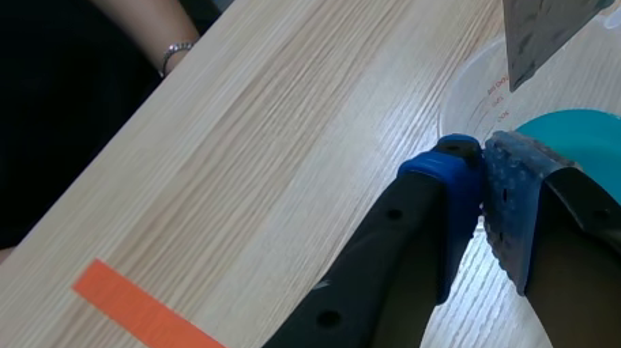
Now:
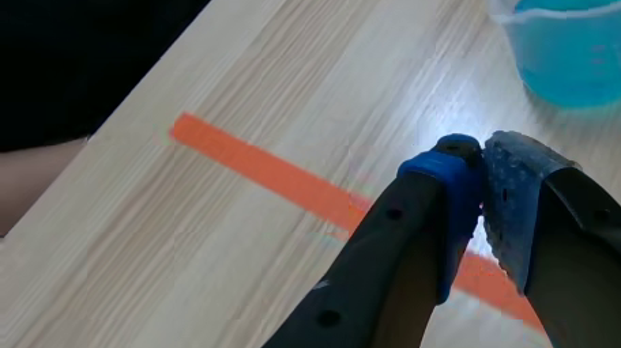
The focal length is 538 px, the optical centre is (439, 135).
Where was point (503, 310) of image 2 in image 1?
out of view
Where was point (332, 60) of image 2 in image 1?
[275, 196]
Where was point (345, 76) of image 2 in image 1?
[289, 220]
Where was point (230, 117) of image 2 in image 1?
[149, 268]
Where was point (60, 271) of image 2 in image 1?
out of view
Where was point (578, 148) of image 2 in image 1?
hidden
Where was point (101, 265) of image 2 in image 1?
out of view
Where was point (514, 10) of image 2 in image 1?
hidden
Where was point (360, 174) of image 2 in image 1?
out of view
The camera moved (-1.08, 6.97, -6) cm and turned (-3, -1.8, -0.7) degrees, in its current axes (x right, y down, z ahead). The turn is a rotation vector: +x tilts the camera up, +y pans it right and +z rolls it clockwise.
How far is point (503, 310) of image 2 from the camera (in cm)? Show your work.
Match in image 1: out of view, so can't triangulate
Depth ≈ 25.4 cm
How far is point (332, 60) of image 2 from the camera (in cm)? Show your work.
Match in image 1: (275, 196)
Lens distortion: small
With the camera's turn undone = (275, 196) rotated by (3, 1.8, 0.7) degrees = (293, 165)
Disparity in y = 165 - 60 = 105 px
Pixels from centre = 165 - 135 = 30 px
Depth = (focal length × move down - pixels from centre × move ahead) / disparity = (538 × 6.97 - 30 × (-6)) / 105 = (3749.86 - (-180)) / 105 = 3929.86 / 105 = 37.4 cm
